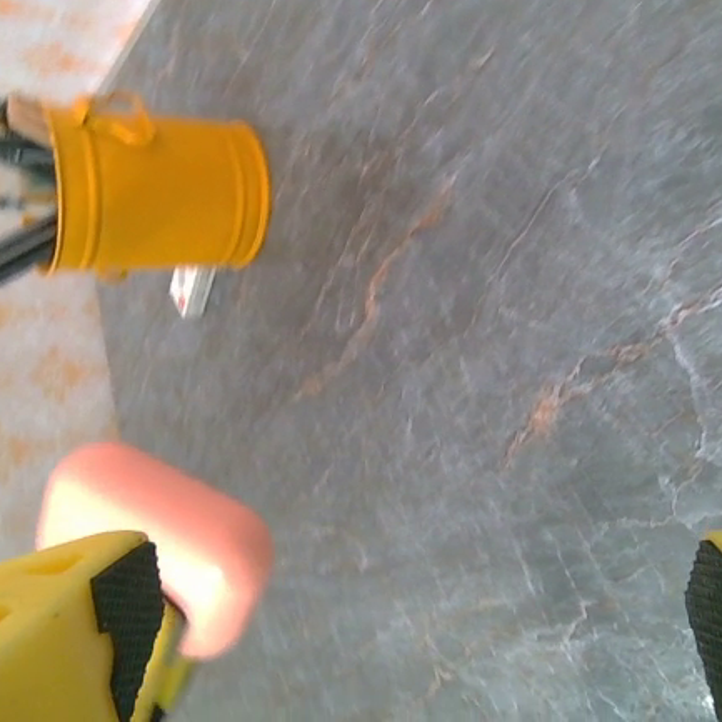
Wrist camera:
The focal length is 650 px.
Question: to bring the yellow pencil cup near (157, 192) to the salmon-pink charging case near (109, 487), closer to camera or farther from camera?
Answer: closer

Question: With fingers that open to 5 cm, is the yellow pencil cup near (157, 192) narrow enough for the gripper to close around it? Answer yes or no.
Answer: no

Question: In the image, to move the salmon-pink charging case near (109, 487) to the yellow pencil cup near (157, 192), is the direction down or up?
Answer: up

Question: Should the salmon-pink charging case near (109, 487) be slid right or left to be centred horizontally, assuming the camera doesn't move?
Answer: right

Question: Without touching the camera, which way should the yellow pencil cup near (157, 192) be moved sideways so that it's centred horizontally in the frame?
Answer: right

